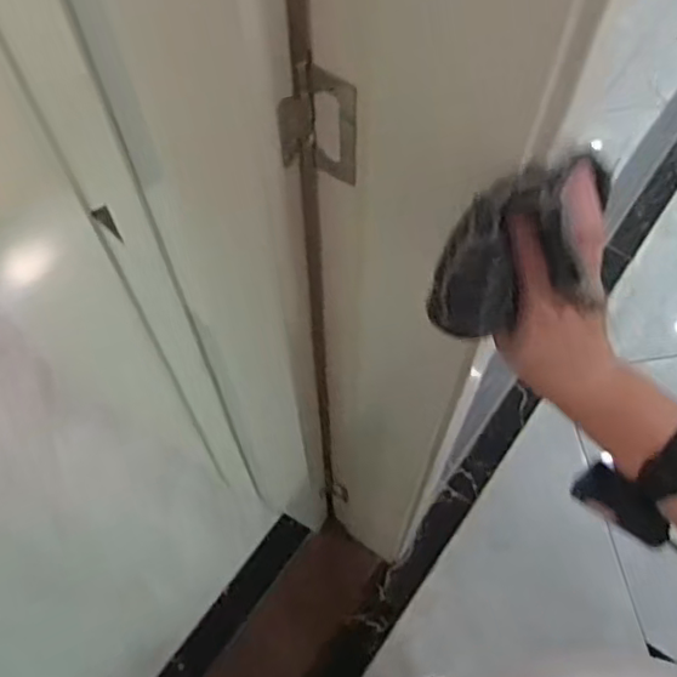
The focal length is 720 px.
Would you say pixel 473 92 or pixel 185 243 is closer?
pixel 473 92

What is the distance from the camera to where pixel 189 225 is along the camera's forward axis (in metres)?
0.66

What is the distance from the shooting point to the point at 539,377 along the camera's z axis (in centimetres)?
49.8

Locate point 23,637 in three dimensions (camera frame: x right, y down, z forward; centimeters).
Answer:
(-63.4, 60.3, 145.7)

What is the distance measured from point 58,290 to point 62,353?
0.478 feet

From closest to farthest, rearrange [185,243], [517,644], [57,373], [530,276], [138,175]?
[530,276] → [138,175] → [185,243] → [517,644] → [57,373]

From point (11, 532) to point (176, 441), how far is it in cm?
39.2

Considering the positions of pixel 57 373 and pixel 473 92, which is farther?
pixel 57 373

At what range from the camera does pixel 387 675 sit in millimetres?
1417

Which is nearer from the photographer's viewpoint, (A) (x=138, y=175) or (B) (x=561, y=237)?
(B) (x=561, y=237)

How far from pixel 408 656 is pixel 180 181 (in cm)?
115.9

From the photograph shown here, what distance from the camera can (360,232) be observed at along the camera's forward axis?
595 millimetres

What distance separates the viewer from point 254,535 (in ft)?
4.96

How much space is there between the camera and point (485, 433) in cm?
159.5

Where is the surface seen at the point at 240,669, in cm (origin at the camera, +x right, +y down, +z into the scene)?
(-19.2, 65.1, 142.4)

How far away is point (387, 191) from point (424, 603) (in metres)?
1.16

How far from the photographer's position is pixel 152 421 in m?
1.58

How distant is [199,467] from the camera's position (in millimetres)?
1556

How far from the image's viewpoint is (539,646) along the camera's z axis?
141.9 centimetres

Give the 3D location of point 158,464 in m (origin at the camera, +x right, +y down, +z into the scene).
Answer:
(-0.391, 0.272, 1.568)

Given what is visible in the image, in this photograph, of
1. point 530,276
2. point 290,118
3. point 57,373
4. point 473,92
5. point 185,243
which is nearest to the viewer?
point 473,92

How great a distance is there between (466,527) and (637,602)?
360mm

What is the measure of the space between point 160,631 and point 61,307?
2.311 ft
